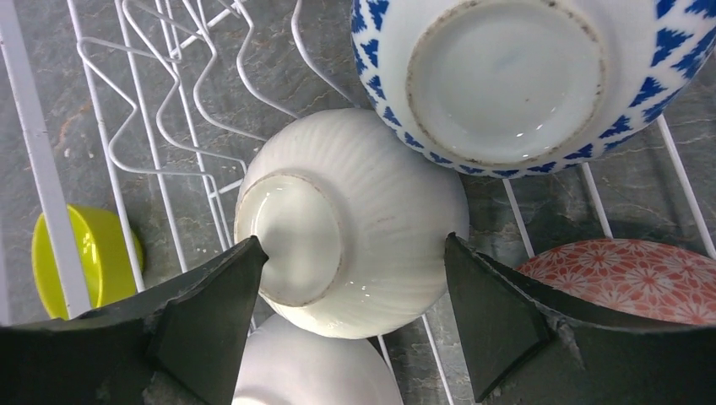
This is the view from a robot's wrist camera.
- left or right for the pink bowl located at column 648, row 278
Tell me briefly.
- For the pink bowl located at column 648, row 278, it's right.
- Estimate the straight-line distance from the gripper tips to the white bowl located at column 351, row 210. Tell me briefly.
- Approximately 18 millimetres.
